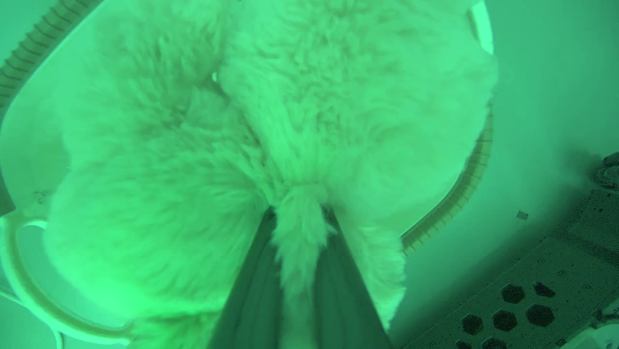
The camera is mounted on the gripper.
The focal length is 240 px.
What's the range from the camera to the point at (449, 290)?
33 cm
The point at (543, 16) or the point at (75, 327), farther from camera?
the point at (543, 16)
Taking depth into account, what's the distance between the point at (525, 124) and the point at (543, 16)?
14 cm
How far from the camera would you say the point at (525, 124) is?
30 cm
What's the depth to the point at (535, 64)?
28 cm
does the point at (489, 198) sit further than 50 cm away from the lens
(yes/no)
no
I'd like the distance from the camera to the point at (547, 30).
28 cm
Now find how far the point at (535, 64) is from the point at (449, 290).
33 cm
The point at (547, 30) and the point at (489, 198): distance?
23 cm
